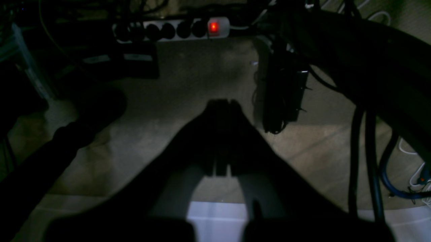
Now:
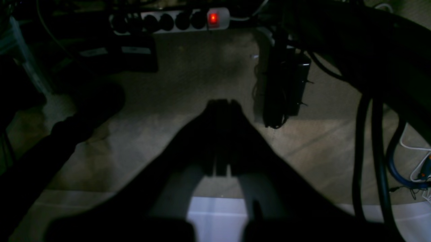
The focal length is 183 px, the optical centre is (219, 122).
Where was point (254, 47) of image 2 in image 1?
[253, 55]
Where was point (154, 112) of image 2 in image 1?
[155, 117]
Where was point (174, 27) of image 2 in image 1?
[175, 35]
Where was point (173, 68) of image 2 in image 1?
[174, 74]
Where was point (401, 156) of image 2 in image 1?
[401, 161]
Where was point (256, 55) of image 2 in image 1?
[256, 62]
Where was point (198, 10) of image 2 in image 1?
[199, 19]
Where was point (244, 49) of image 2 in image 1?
[244, 56]
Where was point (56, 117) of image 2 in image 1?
[58, 123]
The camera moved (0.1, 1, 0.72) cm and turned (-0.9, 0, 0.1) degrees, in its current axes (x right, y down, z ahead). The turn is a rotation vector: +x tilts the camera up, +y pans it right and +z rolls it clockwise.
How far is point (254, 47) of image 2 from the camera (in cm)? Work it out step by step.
In image 1: (253, 55)
Lens distortion: small
Corrected for the turn = (253, 55) rotated by (0.9, 0, -0.1) degrees = (253, 52)
Shift in y = 52 - 47 = 5 px, too small to triangulate
Depth ≈ 60.2 cm
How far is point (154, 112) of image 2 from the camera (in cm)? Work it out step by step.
In image 1: (155, 117)
Lens distortion: small
Corrected for the turn = (155, 117) rotated by (0.9, 0, -0.1) degrees = (155, 114)
Shift in y = 114 - 112 = 2 px, too small to triangulate
Depth ≈ 77.3 cm
